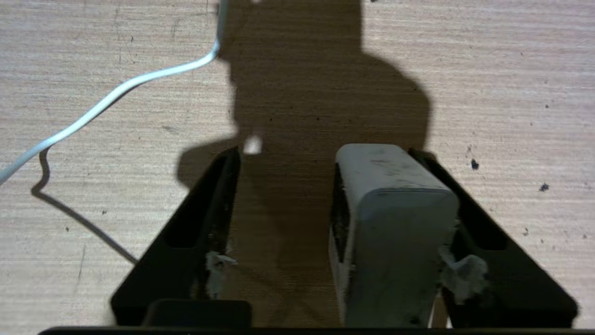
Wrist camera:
Operator: At what distance from the camera does the pale wood-grain table @ column 511, row 70 appear, in meters? Roughly is fine.
Robot: 0.16 m.
Operator: At what distance from the camera does point column 245, row 250 appear, in meters? Roughly is fine.
Robot: 0.15 m.
Operator: At what distance from the camera does point column 259, row 162 appear, in meters? Roughly is fine.
Robot: 0.15 m.
Operator: At what distance from the camera does point column 115, row 180 appear, in meters? Roughly is fine.
Robot: 0.15 m.
Operator: At what distance from the camera does point column 274, row 238 appear, in meters? Roughly is fine.
Robot: 0.15 m.
Operator: At what distance from the camera does point column 305, row 259 appear, in meters? Roughly is fine.
Robot: 0.15 m.
